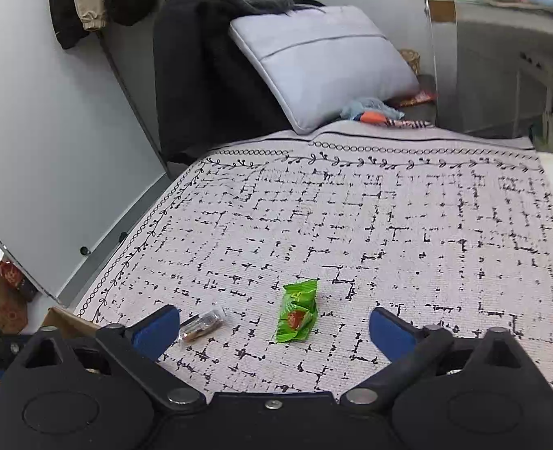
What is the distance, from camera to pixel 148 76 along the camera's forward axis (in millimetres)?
1235

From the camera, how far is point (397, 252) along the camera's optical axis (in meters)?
0.310

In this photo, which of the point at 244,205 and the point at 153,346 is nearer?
the point at 153,346

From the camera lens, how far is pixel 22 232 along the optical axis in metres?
1.017

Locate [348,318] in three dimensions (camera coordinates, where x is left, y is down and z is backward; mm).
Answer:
(-69, 89, -277)

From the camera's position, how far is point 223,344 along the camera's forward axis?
30.2 centimetres

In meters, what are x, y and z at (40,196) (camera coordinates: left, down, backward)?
(1.065, -0.138, -1.069)

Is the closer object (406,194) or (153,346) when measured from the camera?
(153,346)

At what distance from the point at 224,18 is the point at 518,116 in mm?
821

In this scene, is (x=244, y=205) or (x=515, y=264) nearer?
(x=515, y=264)

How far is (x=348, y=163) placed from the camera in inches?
17.88

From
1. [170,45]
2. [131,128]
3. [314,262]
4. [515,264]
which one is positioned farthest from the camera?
[131,128]

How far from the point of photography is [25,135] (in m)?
0.956

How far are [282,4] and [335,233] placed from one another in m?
0.532

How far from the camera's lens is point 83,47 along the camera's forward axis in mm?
1090

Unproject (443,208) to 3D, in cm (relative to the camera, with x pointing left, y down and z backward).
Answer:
(-20.0, -2.1, -32.7)

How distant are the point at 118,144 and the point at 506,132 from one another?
1.674 m

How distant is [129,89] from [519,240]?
167.7 cm

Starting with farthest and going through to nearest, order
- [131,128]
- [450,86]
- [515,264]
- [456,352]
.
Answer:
[131,128] > [450,86] > [515,264] > [456,352]

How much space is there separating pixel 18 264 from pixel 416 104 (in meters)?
1.803

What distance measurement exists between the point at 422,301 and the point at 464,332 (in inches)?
2.08

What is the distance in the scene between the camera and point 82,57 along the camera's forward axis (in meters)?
1.107

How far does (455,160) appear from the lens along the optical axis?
1.244ft
